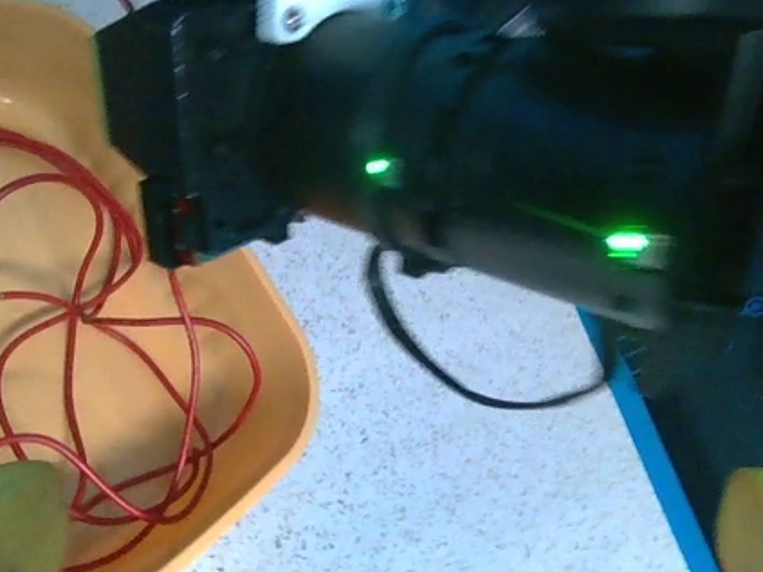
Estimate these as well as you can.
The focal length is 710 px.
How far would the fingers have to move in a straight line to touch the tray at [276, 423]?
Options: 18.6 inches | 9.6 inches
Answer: 9.6 inches
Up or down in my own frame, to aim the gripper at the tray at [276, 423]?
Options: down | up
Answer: down
